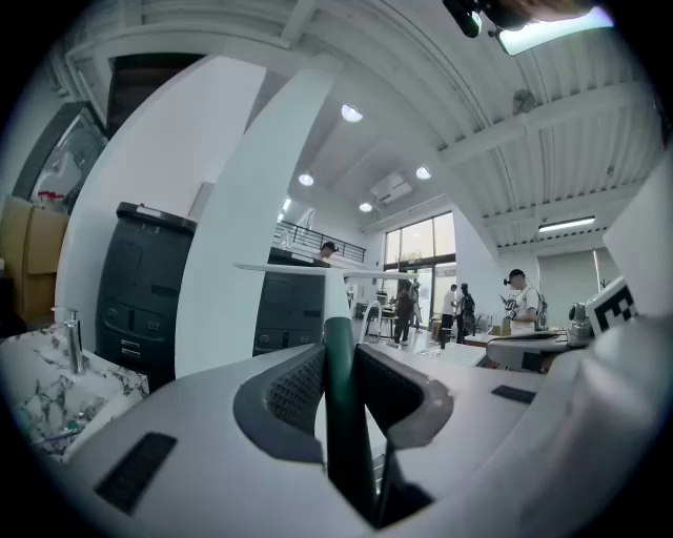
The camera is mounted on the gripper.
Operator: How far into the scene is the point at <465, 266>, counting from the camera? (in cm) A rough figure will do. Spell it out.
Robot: four hundred centimetres
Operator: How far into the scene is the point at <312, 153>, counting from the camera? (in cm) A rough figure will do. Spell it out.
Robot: four hundred forty-nine centimetres
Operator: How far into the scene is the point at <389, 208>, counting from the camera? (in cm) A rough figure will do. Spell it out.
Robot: six hundred thirty-five centimetres
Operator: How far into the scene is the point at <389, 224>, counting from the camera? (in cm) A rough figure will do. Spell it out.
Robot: six hundred eighty-seven centimetres
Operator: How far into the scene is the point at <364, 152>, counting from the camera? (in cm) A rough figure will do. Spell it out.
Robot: four hundred seventeen centimetres
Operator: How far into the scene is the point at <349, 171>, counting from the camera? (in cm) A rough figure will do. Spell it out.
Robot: four hundred ninety-five centimetres
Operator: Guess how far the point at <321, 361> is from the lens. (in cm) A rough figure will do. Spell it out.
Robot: nine centimetres
